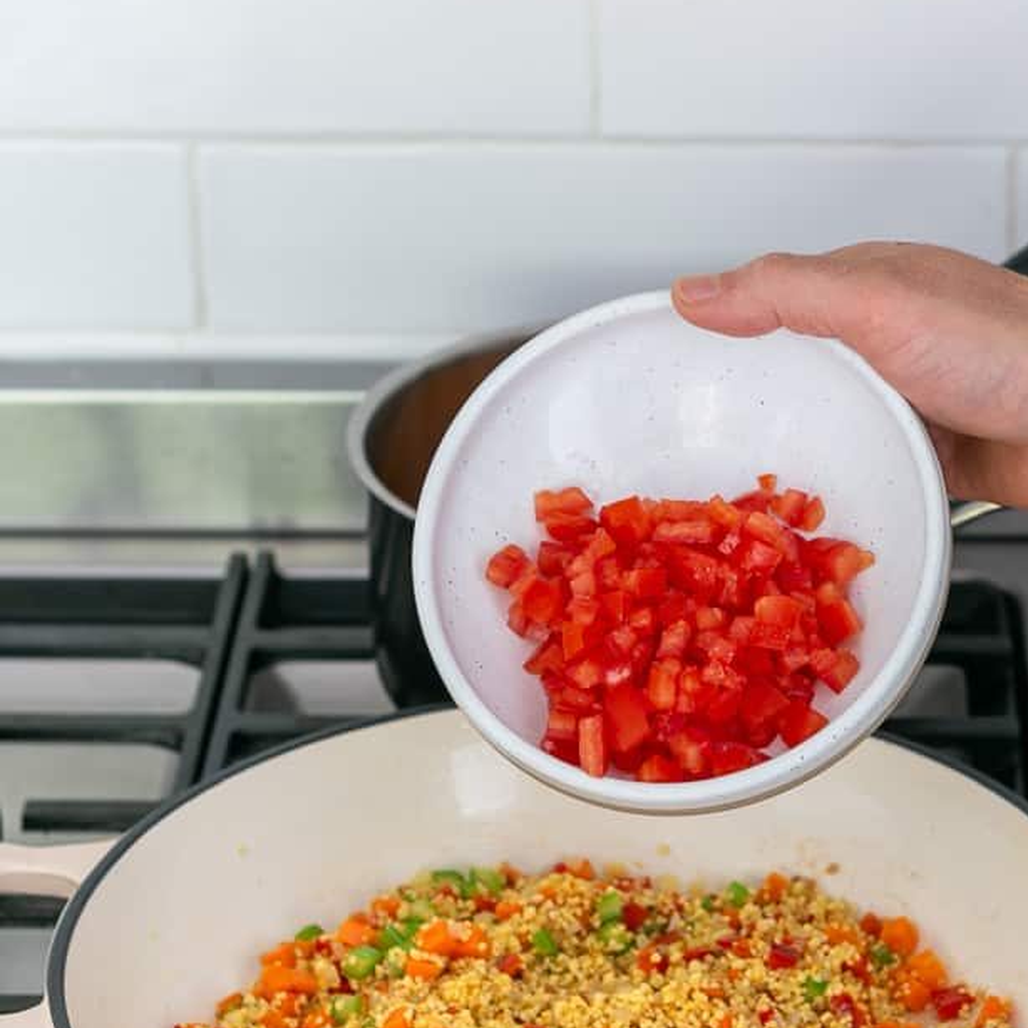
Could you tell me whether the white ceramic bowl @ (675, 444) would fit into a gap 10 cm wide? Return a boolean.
False
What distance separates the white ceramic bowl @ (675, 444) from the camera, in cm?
Approx. 97.2 cm
